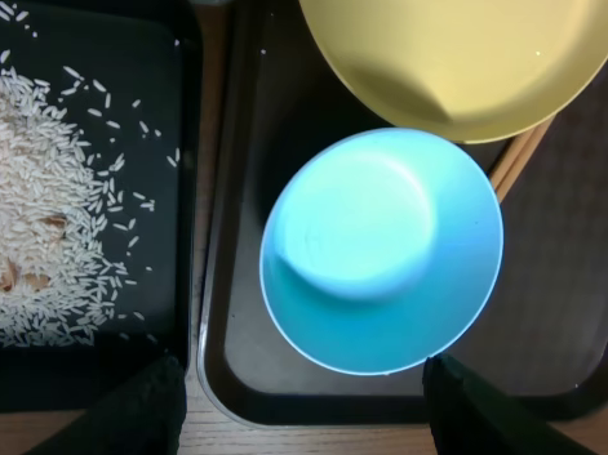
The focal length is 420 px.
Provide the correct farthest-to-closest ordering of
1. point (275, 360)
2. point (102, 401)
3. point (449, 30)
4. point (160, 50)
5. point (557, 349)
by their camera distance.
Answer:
point (557, 349), point (275, 360), point (449, 30), point (160, 50), point (102, 401)

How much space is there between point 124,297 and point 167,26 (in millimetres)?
137

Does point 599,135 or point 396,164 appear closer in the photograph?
point 396,164

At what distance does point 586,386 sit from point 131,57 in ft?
1.189

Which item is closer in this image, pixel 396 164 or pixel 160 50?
pixel 160 50

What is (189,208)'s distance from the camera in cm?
21.3

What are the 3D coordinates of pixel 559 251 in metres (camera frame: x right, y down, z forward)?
(0.166, 0.016, 0.272)

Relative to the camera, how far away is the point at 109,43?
0.190 m

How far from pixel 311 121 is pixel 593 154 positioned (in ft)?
0.592

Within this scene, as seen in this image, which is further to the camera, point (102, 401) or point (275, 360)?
point (275, 360)

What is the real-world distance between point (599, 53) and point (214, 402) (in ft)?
0.929

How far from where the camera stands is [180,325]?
228 millimetres

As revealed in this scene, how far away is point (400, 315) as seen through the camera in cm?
23.7

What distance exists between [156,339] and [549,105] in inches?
9.85

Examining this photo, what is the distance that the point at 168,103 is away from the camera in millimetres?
202

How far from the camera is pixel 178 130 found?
0.206 meters

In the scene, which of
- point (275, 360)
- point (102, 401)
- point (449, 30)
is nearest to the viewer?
point (102, 401)

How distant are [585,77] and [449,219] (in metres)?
0.105

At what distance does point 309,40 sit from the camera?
0.210 meters

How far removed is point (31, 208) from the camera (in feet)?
0.644

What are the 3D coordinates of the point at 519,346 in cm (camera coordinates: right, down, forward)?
(14.6, 8.1, 28.4)

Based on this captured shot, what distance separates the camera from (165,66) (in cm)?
19.8

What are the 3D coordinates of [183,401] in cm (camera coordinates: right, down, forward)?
(-2.9, 4.1, 9.9)
